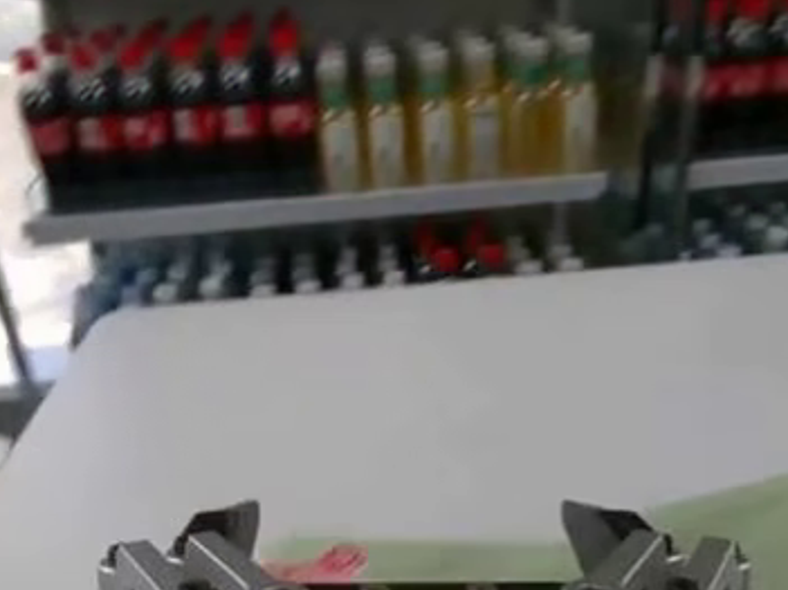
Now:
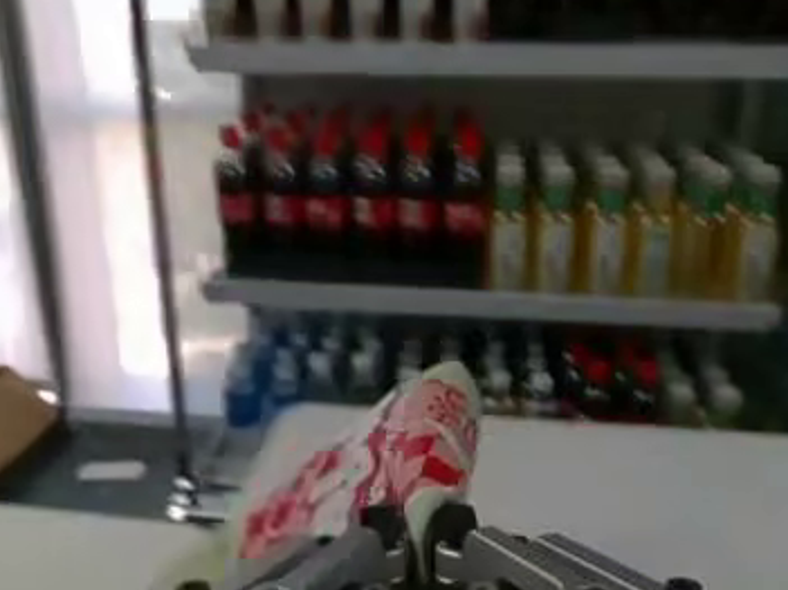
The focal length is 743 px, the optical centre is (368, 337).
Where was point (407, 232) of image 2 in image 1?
[233, 142]
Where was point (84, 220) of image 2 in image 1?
out of view
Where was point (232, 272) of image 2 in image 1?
[56, 210]
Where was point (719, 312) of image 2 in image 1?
[552, 186]
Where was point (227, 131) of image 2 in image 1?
[24, 54]
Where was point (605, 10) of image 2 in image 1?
out of view
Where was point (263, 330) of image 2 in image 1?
[107, 271]
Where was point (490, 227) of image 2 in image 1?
[319, 127]
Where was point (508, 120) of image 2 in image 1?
[329, 20]
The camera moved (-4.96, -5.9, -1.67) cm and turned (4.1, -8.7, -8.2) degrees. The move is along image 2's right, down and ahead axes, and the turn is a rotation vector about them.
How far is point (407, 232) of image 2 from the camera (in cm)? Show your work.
Same point in image 1: (233, 142)
Lens distortion: small
Corrected for the turn = (233, 142) rotated by (-4.1, 8.7, 8.2) degrees = (373, 191)
Shift in y = 191 − 232 = -41 px
Pixels from centre = 191 − 337 = -146 px
Depth = (focal length × move down − pixels from centre × move ahead) ÷ shift = (743 × (-5.9) − (-146) × (-1.67)) ÷ (-41) = (-4383.7 − 243.82) ÷ (-41) = -4627.52 ÷ (-41) = 112.9 cm
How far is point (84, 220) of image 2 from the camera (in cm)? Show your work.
Same point in image 1: out of view, so can't triangulate
Depth ≈ 187.3 cm
